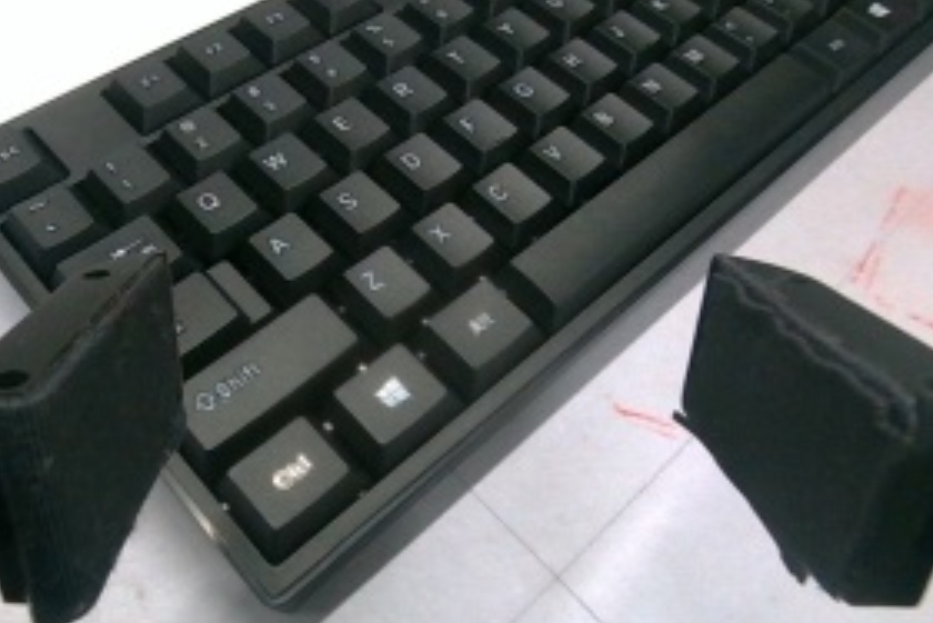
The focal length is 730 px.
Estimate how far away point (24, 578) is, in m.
0.08
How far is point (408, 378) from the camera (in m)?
0.14
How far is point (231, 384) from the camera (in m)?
0.13
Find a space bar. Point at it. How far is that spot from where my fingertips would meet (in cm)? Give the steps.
Where the fingertips would meet: at (418, 335), depth ≈ 10.8 cm
Space bar: at (574, 261), depth ≈ 15.3 cm
Forward = object depth - fingertip depth = 15.3 - 10.8 = 4.5 cm
Right of the fingertips ≈ 3.5 cm
Down from the fingertips ≈ -1.8 cm
Distance = √(forward² + right² + down²) = √(4.5² + 3.5² + (-1.8)²) = 6.0 cm
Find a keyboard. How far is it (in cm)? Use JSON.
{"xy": [418, 161], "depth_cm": 16.3}
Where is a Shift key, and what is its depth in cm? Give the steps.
Position in the image: (248, 391)
Edge pixels: (235, 346), (286, 417)
Span in pixels = √((286 - 235)² + (417 - 346)²) = 87 px
True span ≈ 1.7 cm
Depth = focal length × true span / span in pixels = 730 × 1.7 / 87 = 14.3 cm
